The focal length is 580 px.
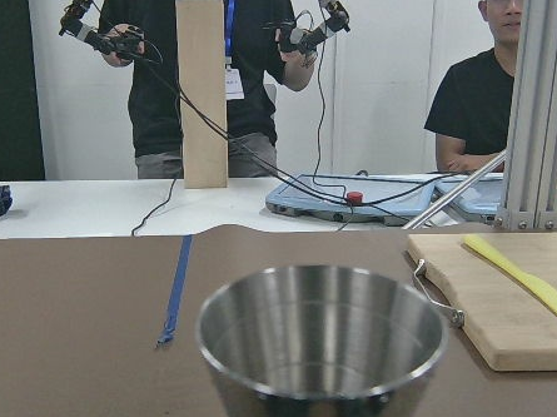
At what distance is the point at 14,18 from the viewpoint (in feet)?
7.228

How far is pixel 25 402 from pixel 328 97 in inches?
90.17

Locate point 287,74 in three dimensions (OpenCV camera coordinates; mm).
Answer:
(25, -377, 1636)

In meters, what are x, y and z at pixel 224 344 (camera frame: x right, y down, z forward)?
(-0.012, 0.030, 0.130)

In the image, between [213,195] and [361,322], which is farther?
[213,195]

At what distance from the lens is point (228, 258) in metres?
0.601

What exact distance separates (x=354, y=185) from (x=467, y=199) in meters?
0.214

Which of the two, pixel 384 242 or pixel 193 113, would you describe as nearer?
pixel 384 242

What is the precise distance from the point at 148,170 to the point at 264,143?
322 millimetres

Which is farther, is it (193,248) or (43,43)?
(43,43)

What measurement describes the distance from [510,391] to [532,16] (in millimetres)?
402

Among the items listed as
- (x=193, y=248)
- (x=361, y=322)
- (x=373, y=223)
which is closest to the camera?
(x=361, y=322)

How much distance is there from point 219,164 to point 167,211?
197 mm

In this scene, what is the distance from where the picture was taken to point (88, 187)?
1.283 metres

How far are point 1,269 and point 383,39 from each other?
2207 millimetres

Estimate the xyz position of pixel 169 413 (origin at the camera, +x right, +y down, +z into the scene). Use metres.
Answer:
(-0.067, 0.127, 0.360)

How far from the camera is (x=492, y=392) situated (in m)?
0.382

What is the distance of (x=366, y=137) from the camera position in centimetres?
261.0

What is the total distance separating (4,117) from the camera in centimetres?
228.2

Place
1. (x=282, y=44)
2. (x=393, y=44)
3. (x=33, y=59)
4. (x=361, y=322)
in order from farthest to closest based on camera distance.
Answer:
(x=393, y=44)
(x=33, y=59)
(x=282, y=44)
(x=361, y=322)

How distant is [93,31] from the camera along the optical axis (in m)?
1.335

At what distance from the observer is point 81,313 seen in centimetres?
48.6

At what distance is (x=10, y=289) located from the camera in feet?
1.745
